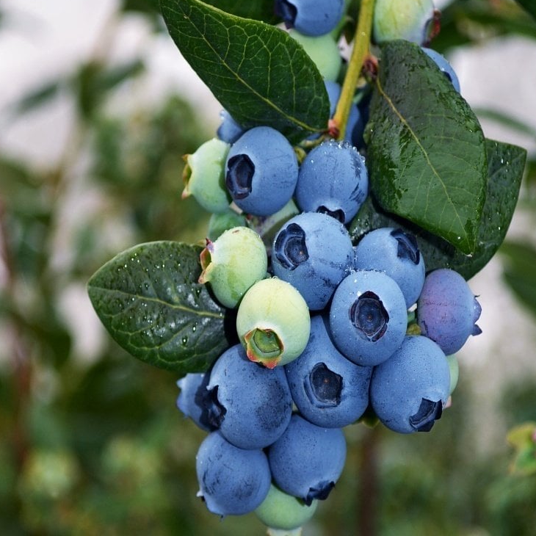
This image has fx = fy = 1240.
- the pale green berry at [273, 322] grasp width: 1.4 centimetres
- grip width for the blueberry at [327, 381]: 1.8 centimetres
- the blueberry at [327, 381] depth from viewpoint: 20.3 centimetres
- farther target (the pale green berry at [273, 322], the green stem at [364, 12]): The green stem
